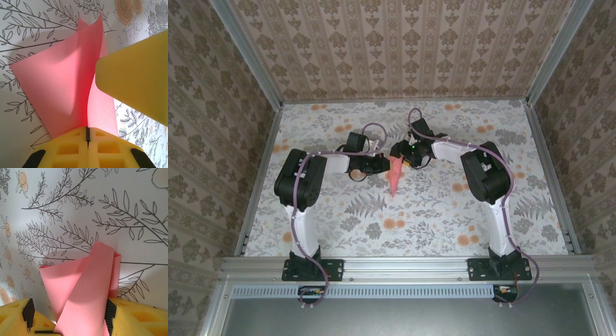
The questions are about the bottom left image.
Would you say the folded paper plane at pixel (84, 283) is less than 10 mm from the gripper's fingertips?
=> No
